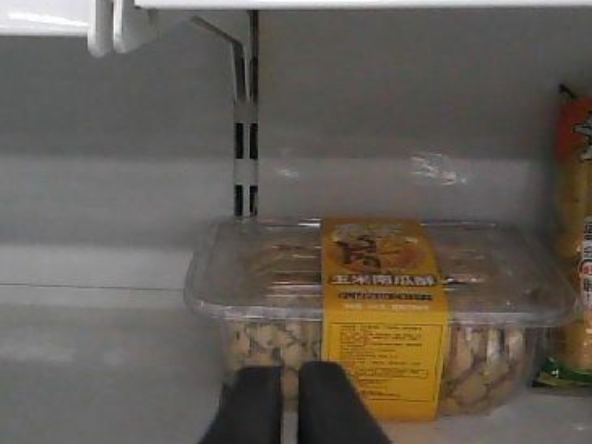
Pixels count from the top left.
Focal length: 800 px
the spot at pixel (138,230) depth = 62.3 centimetres
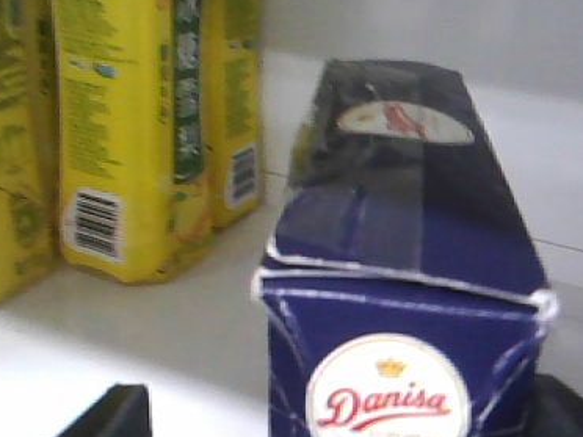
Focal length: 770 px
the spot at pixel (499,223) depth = 12.2 centimetres
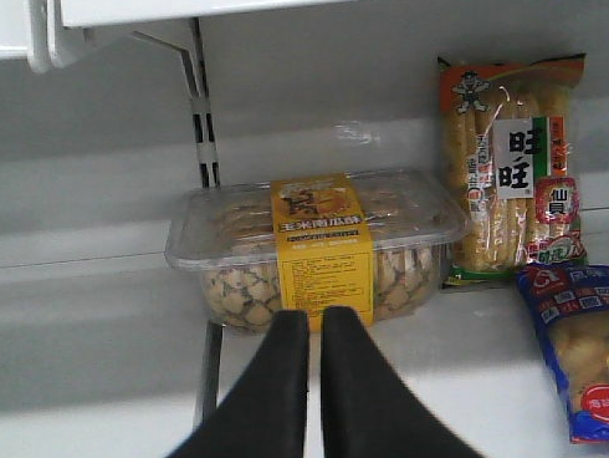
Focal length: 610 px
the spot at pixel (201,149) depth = 58.3 centimetres
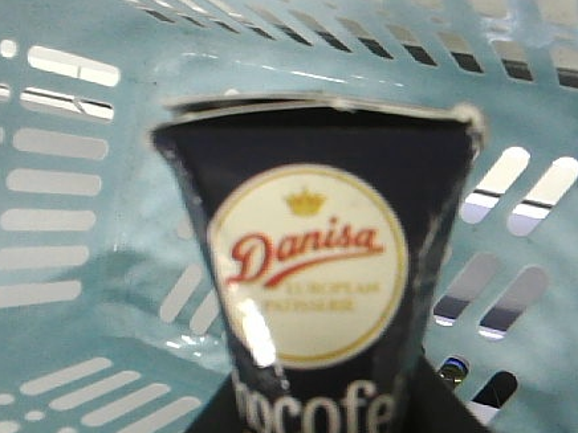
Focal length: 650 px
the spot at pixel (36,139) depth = 28.2 centimetres
